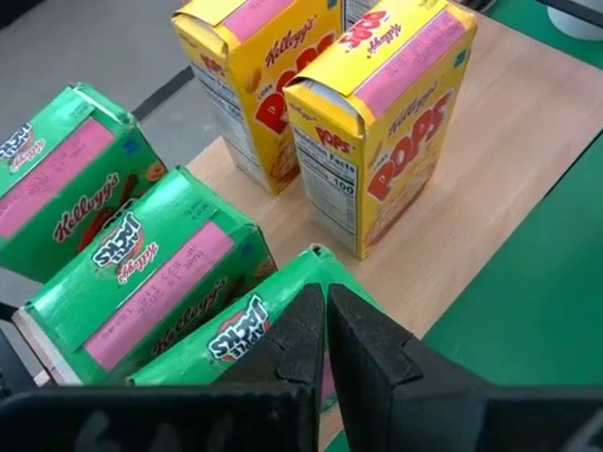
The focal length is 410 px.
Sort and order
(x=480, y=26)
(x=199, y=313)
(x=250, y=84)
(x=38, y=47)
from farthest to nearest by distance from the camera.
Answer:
(x=38, y=47), (x=480, y=26), (x=250, y=84), (x=199, y=313)

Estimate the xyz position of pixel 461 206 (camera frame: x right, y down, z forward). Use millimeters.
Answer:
(101, -12, 261)

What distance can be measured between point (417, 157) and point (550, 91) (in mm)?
153

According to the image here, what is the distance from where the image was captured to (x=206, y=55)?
0.18m

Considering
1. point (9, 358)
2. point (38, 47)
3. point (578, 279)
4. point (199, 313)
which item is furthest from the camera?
point (38, 47)

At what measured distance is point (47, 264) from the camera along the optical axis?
161 millimetres

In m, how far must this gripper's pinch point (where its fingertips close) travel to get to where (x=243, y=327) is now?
0.02

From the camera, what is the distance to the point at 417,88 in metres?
0.16

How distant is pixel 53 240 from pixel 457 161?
0.785ft

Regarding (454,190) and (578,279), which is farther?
(578,279)

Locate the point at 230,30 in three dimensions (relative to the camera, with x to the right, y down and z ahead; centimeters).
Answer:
(-3.0, -8.2, 16.9)

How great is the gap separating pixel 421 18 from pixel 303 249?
0.15m

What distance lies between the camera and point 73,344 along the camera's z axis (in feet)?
0.39

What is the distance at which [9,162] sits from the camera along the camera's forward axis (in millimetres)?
149

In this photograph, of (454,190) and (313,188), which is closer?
(313,188)

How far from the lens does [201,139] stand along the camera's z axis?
60.77 inches

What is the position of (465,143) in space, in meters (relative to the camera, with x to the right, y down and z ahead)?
(0.111, -0.056, 0.280)

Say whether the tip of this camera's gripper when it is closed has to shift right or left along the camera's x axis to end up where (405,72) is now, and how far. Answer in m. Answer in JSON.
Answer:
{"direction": "right", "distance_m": 0.032}

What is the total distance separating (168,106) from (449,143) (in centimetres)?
156.3

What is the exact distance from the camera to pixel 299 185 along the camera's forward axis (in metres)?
0.28

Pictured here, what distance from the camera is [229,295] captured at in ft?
0.48

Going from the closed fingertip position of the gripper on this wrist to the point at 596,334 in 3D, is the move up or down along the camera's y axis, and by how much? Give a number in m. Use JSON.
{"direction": "down", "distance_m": 0.074}

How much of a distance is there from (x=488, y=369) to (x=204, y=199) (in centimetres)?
31.8

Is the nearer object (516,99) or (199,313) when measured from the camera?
(199,313)

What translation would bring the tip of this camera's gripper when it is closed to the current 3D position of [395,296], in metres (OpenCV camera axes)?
(0.049, 0.022, 0.131)

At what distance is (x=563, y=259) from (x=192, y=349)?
0.39 metres

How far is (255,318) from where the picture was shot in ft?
0.37
